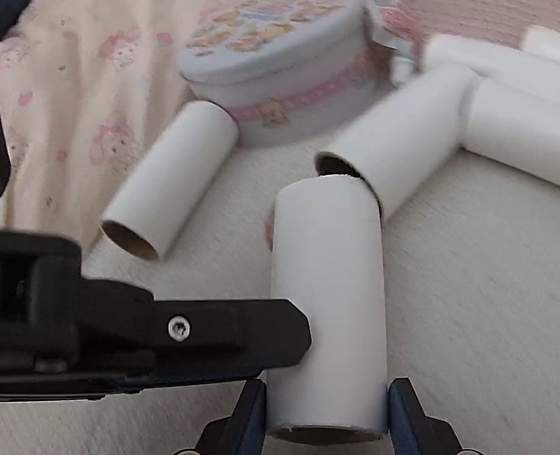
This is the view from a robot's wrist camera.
> Quick one: depth of point (x=172, y=132)?
A. 74.0cm
B. 49.3cm
C. 21.9cm
D. 32.9cm
C
> From where this photo was taken, how far away is point (x=116, y=126)?
A. 51.5cm
B. 25.7cm
C. 6.4cm
D. 12.8cm
B
> Distance, point (x=259, y=291) to point (x=172, y=132)?
A. 6.3cm
B. 11.5cm
C. 3.4cm
B
> Point (x=402, y=137) from point (x=210, y=398), distance?
A. 26.2cm
B. 14.4cm
C. 7.9cm
D. 47.9cm
B
> Where along the depth axis is point (x=189, y=424), counting from the camera?
A. 14.2cm
B. 9.4cm
A
